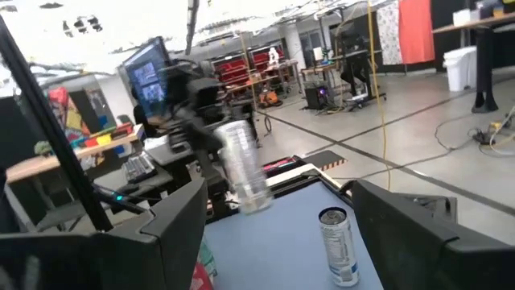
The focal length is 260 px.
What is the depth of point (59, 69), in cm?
413.0
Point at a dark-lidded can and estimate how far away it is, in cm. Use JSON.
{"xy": [335, 222], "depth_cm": 48.2}
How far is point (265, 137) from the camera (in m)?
4.73
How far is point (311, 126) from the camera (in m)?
4.57
